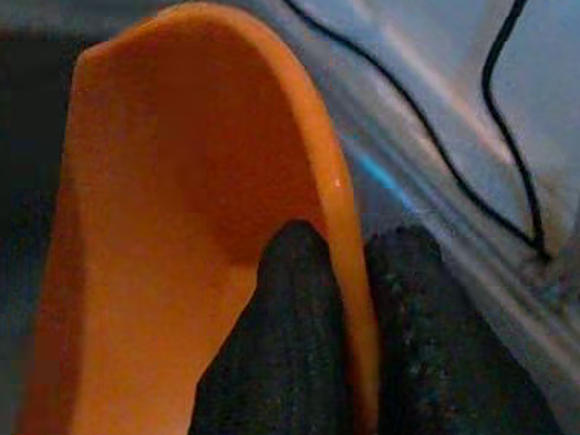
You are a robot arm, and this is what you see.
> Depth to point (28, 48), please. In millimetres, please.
190 mm.
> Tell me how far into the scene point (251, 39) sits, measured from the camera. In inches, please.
4.2 in.
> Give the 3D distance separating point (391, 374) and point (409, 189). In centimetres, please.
27.3 cm.
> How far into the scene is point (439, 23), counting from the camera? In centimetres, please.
38.1 cm.
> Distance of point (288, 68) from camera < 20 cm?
Yes.
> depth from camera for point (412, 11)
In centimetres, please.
38.5 cm.
